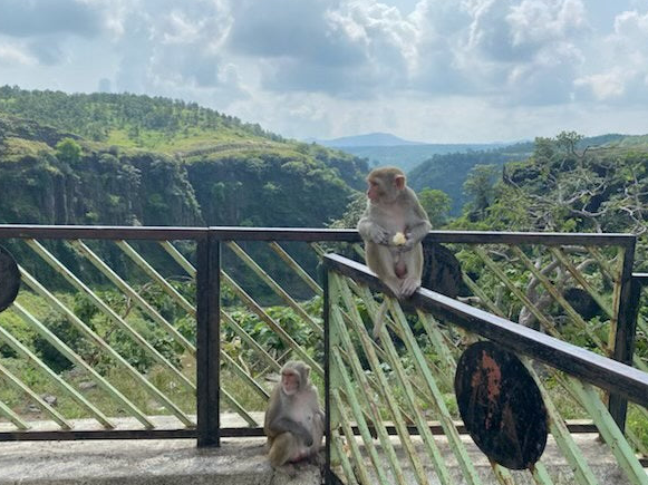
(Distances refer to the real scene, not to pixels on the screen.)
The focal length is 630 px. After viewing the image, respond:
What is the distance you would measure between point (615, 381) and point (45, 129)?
3410 inches

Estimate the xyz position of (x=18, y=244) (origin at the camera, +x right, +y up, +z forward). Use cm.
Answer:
(-2627, -19, 5430)

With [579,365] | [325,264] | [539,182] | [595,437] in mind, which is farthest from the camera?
[539,182]

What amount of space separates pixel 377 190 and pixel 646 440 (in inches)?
82.8

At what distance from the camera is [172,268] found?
7470cm

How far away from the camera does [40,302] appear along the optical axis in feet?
154

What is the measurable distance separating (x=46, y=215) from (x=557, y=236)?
7132 centimetres

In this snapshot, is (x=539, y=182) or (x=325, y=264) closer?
(x=325, y=264)

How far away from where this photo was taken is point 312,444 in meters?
2.95

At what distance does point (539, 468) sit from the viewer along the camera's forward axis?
1.56 meters

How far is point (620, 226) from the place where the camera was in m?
25.0

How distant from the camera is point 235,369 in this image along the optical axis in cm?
319

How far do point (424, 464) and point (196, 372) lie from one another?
1164mm

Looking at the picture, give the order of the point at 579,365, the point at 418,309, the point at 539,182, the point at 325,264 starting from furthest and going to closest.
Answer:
the point at 539,182 → the point at 325,264 → the point at 418,309 → the point at 579,365

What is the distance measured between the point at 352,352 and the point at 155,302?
17.5 ft

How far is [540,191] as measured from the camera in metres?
31.1

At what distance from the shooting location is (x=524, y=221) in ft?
64.3

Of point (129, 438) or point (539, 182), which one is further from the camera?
point (539, 182)

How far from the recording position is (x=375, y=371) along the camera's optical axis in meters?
2.39

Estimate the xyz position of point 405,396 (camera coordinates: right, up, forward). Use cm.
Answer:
(28, -53, 218)

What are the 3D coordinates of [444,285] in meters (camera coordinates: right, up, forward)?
(0.66, -0.24, 3.44)

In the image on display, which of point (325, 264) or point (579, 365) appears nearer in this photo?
point (579, 365)

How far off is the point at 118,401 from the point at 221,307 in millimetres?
673
